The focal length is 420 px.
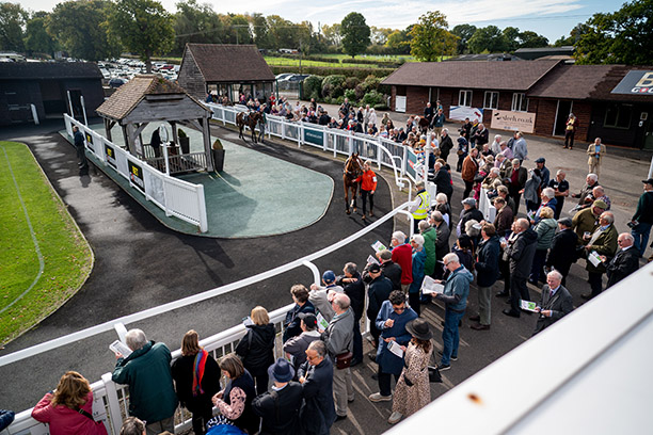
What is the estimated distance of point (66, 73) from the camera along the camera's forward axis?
34375mm

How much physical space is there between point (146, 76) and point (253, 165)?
239 inches

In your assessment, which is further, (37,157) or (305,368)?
(37,157)

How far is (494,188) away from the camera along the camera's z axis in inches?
450

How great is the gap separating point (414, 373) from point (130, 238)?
1007cm

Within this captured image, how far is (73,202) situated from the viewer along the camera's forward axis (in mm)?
15672

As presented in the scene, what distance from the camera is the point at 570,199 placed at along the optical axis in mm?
15594

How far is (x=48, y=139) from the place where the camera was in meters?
27.1

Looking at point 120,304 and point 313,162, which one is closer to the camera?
point 120,304

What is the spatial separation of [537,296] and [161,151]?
17.0 metres

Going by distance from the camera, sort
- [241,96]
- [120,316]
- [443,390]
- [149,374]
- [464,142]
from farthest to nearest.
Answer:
[241,96]
[464,142]
[120,316]
[443,390]
[149,374]

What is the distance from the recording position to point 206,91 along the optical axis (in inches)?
1439

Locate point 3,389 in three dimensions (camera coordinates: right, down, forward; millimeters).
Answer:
(-5099, 2722, 6684)

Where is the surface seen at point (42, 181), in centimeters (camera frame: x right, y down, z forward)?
(-1226, -154, 1823)

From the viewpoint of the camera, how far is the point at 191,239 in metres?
12.5

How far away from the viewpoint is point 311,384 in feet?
15.6

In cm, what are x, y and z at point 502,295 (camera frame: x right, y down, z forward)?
(390, 174, 939)

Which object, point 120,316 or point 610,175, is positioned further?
point 610,175

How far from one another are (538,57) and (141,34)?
61934 millimetres

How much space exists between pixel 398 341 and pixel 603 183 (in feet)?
52.6

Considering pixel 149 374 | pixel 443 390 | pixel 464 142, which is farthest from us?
pixel 464 142

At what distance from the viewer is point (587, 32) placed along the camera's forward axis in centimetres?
3216

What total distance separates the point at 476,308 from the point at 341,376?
4.19 metres
